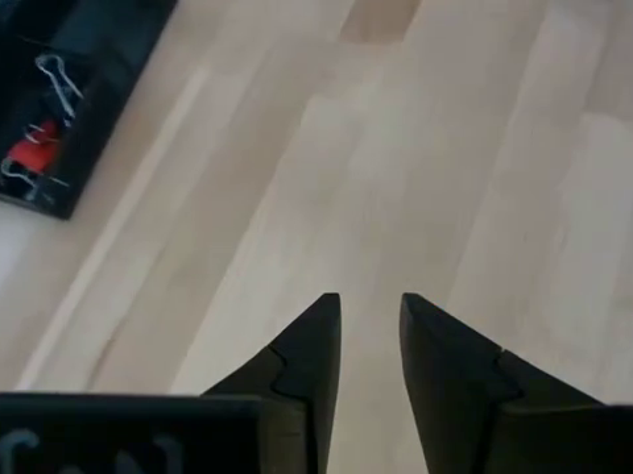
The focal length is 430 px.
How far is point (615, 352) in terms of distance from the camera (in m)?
0.255

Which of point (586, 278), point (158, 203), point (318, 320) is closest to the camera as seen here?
point (318, 320)

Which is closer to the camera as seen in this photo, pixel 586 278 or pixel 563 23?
pixel 586 278

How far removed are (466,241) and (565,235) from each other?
0.214 feet

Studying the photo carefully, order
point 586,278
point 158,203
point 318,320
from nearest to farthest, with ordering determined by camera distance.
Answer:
point 318,320
point 586,278
point 158,203

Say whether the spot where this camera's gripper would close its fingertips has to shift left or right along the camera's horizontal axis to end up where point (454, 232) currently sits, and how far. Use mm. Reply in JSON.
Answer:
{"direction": "right", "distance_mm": 80}

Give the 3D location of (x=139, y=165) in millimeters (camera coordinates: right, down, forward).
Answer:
(-129, -52, 311)

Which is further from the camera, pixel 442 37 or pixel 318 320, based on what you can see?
pixel 442 37

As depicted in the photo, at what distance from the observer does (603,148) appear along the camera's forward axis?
0.295m

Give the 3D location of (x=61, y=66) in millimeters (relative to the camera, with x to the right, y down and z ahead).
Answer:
(-173, -116, 290)

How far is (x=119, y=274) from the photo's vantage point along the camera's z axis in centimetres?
28.8

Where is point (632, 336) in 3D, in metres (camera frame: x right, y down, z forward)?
(0.195, 0.061, 0.258)

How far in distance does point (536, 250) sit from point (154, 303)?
252 millimetres

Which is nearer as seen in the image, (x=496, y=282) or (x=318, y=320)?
(x=318, y=320)

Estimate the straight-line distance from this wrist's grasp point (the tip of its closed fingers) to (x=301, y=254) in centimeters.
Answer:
17.7

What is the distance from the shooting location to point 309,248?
0.937ft

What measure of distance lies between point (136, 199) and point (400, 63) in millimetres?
219

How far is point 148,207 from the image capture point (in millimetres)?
301

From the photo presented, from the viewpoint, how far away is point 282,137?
31.0 centimetres

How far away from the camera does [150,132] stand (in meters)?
0.318

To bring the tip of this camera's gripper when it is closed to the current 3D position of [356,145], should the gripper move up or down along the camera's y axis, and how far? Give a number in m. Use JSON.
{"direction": "up", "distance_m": 0.086}

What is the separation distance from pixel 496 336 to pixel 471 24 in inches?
9.38

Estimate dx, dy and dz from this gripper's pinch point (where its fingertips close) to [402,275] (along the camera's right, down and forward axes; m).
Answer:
(0.045, 0.005, 0.168)

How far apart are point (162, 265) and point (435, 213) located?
0.614 feet

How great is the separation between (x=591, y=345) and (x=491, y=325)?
0.201 feet

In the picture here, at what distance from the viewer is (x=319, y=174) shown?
0.301 meters

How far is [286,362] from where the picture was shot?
0.068 meters
